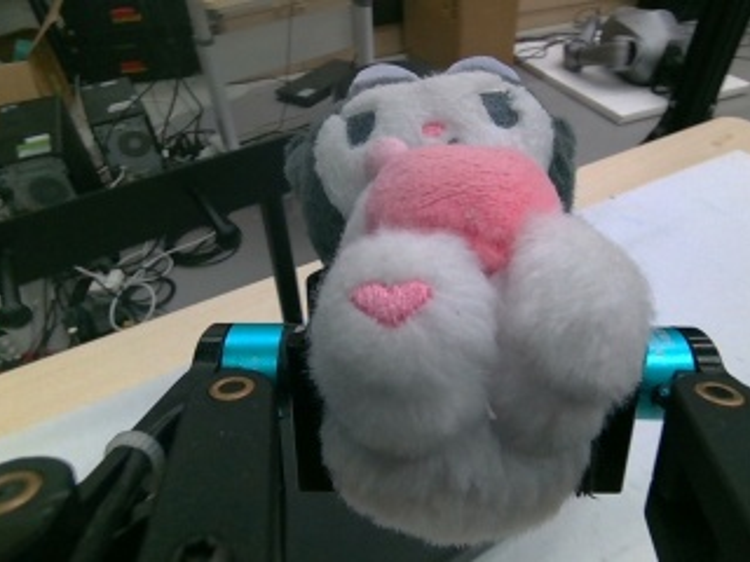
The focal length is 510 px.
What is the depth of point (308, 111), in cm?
219.3
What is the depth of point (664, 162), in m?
0.588
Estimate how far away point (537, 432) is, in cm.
6.1
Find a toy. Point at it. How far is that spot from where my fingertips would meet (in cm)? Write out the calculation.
Where the fingertips would meet: pixel (437, 314), depth ≈ 11.4 cm
Toy: pixel (479, 329), depth ≈ 5.9 cm
Ahead = object depth - fingertip depth = 5.9 - 11.4 = -5.5 cm
Right of the fingertips ≈ 0.0 cm
Down from the fingertips ≈ -0.2 cm
Straight-line distance = √(ahead² + right² + down²) = √((-5.5)² + 0.0² + (-0.2)²) = 5.5 cm
